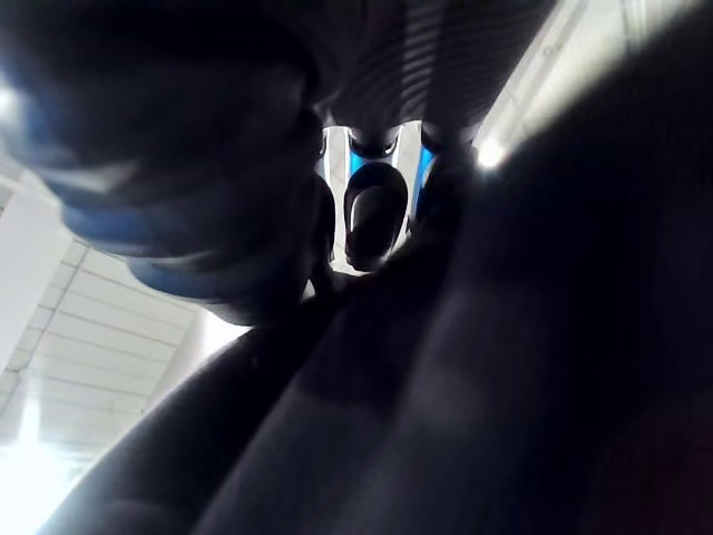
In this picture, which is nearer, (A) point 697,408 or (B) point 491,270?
(A) point 697,408

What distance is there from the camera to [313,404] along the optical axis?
6.8 centimetres

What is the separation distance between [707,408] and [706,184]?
4.2cm

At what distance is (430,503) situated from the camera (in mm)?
52

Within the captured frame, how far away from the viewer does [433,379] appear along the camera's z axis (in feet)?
0.208

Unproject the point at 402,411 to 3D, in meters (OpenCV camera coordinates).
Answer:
(0.010, 0.024, 0.062)

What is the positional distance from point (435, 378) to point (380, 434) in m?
0.014

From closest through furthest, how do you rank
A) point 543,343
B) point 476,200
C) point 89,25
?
point 89,25 < point 543,343 < point 476,200

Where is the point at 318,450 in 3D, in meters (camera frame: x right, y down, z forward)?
(-0.005, 0.032, 0.062)

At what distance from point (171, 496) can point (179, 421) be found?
0.049 feet

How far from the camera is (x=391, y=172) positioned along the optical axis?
10.9 cm

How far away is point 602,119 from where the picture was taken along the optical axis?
76 millimetres

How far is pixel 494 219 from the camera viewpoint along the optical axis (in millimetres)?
77

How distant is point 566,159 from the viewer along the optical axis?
0.252ft

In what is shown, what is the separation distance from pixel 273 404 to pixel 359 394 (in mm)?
19

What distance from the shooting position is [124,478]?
0.209ft

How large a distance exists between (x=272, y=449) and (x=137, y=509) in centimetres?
2.5

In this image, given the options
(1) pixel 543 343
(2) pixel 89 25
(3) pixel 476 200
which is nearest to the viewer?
(2) pixel 89 25

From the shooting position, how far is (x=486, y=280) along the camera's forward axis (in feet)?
0.230

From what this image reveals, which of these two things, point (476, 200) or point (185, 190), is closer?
point (185, 190)

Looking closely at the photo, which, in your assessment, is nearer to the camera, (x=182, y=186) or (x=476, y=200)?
(x=182, y=186)

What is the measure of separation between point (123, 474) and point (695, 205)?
0.394 feet

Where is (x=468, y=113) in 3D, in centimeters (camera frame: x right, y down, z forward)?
(3.0, -4.1, 8.3)
